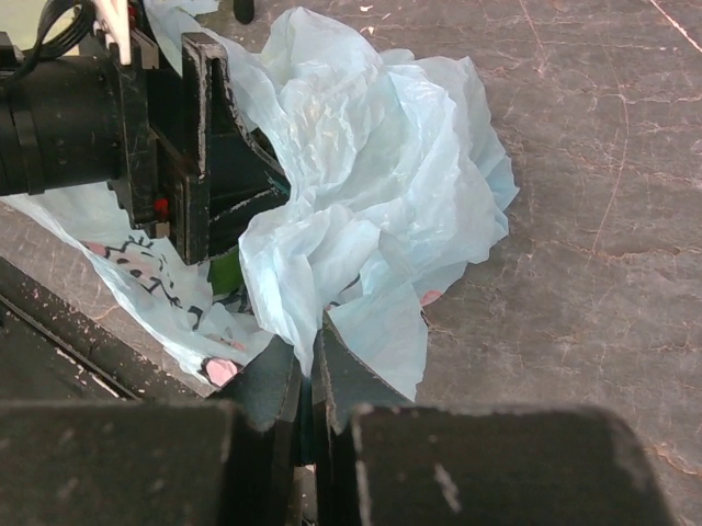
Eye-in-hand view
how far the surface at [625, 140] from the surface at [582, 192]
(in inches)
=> ~1.8 in
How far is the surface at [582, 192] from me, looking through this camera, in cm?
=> ~32.7 cm
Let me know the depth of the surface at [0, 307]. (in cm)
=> ~40.5 cm
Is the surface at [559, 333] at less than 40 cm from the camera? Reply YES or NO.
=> YES
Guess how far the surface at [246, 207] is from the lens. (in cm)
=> ~23.6 cm
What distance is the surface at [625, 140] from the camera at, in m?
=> ~0.331 m
